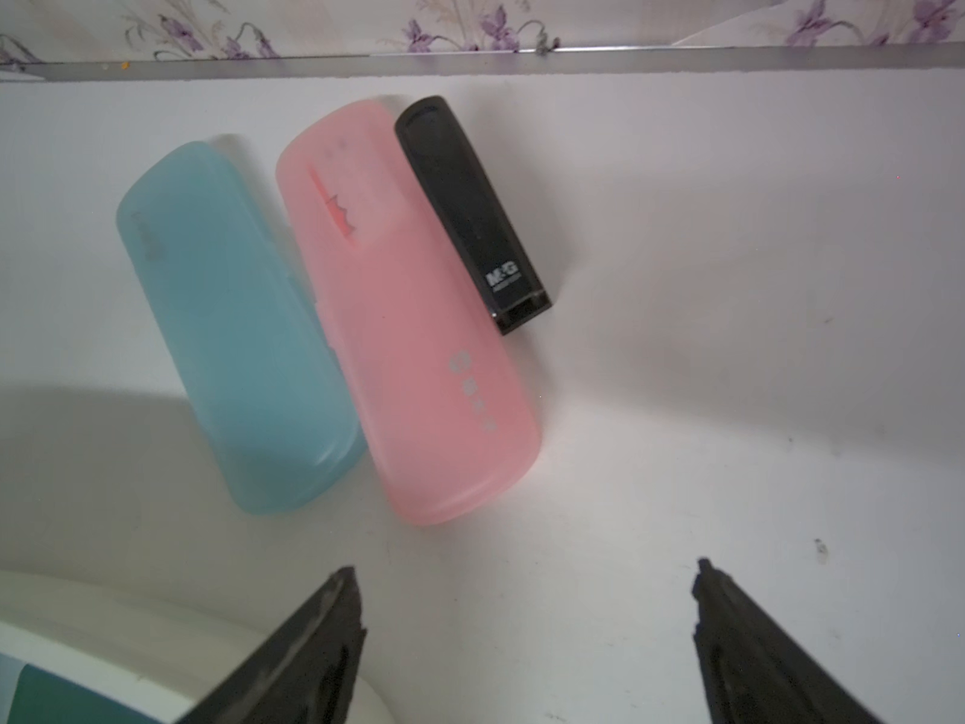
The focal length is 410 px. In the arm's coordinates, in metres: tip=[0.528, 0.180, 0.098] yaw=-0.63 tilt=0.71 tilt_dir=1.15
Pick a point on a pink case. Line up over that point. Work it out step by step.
Pink case: at (407, 314)
Spot straight below the gripper: (564, 532)
Error right in the image ~ -0.073 m
Error up in the image ~ 0.094 m
Image right, in the arm's axes = (cos(yaw), sin(yaw)) = (cos(-0.63), sin(-0.63)) = (0.808, -0.589)
Image up, in the arm's axes = (-sin(yaw), cos(yaw)) = (0.589, 0.808)
Move = error right * image right + error up * image up = -0.073 * (0.808, -0.589) + 0.094 * (0.589, 0.808) = (-0.004, 0.119) m
Target = tip + move = (0.528, 0.180) + (-0.004, 0.119) = (0.524, 0.299) m
Length of the move = sqrt((-0.004)**2 + 0.119**2) = 0.119 m
Lined up already (within 0.02 m)? 0.119 >= 0.02, so no
